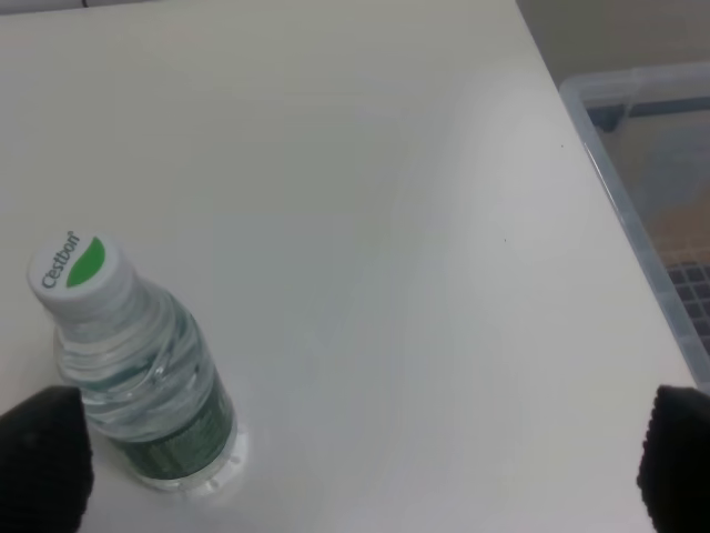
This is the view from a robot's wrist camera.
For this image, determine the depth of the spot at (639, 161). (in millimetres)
Around 646mm.
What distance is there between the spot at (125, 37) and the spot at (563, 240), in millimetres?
I get 414mm.
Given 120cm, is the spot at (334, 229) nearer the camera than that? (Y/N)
Y
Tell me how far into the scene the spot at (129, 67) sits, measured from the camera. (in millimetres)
Maybe 578mm.
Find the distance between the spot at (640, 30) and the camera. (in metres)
0.783m or so.
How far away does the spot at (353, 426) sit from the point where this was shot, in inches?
Maybe 15.3in.
